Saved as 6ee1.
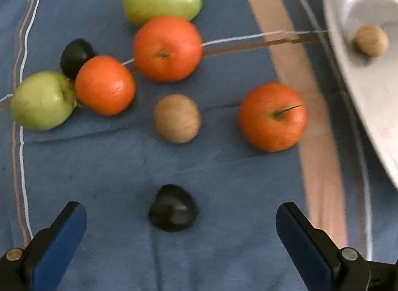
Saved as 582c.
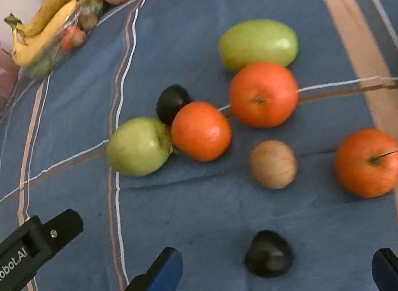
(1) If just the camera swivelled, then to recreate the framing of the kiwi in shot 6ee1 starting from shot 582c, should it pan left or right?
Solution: right
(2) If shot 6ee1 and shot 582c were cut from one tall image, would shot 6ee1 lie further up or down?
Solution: down
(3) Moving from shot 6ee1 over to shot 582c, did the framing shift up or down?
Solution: up
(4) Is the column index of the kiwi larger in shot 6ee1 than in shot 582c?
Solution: no
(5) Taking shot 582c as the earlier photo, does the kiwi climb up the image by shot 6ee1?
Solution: yes
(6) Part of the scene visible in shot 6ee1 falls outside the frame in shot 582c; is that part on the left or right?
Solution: right
